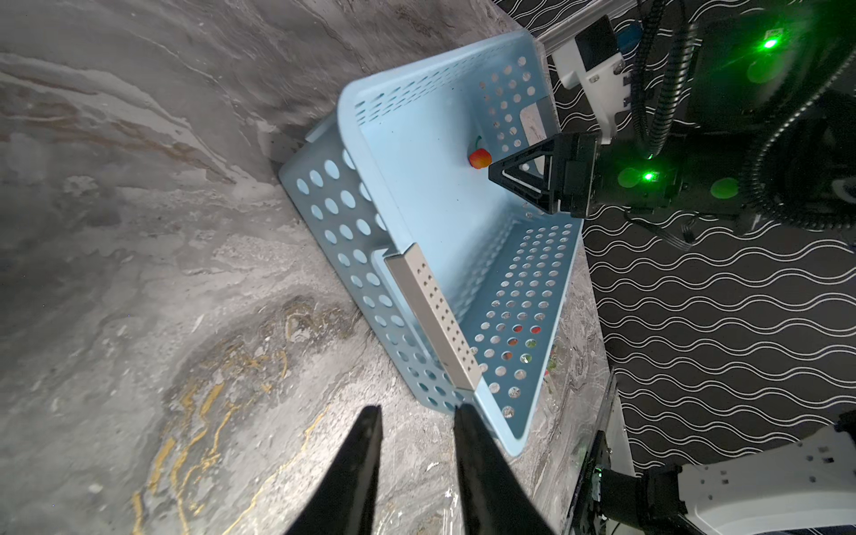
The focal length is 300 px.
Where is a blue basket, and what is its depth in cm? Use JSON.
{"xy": [381, 183], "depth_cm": 12.5}
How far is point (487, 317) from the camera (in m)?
0.28
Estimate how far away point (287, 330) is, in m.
0.17
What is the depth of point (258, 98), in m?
0.17
